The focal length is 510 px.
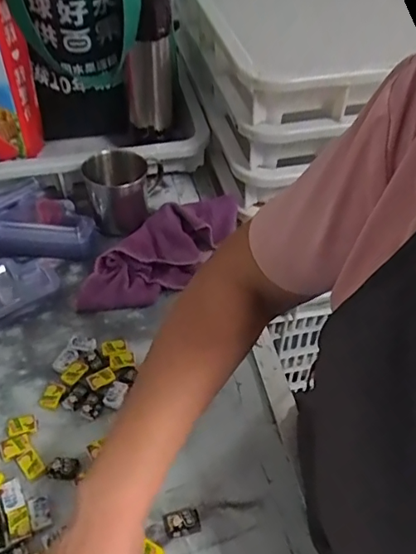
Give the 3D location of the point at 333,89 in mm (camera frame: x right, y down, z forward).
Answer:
(140, -209, 579)

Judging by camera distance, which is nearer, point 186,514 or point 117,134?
point 186,514

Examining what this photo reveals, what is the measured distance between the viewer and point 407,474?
0.846 ft

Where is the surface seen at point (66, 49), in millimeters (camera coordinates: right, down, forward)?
(-170, -274, 615)

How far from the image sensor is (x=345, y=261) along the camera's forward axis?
33.7 cm

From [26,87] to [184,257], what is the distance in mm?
290

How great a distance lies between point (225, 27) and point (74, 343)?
0.392m

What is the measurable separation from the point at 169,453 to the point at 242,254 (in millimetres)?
158

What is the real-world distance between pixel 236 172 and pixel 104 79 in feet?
0.693

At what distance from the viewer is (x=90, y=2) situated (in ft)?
1.876

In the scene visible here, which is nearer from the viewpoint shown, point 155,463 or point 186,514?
point 155,463

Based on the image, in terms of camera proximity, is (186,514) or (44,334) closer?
(186,514)

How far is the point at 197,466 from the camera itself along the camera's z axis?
1.508 ft

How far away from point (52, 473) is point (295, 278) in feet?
0.912

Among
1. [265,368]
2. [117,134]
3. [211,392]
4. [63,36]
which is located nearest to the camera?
[211,392]

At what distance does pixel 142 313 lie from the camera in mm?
583

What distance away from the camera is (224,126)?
2.411 feet

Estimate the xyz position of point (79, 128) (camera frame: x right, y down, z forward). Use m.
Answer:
(-0.191, -0.221, 0.762)

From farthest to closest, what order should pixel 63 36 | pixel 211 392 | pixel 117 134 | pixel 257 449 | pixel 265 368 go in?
pixel 117 134, pixel 63 36, pixel 265 368, pixel 257 449, pixel 211 392

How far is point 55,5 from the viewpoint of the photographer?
1.855 ft

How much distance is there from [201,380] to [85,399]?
0.167 metres

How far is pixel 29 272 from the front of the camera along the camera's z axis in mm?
603

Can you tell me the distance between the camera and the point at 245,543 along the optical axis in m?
0.418
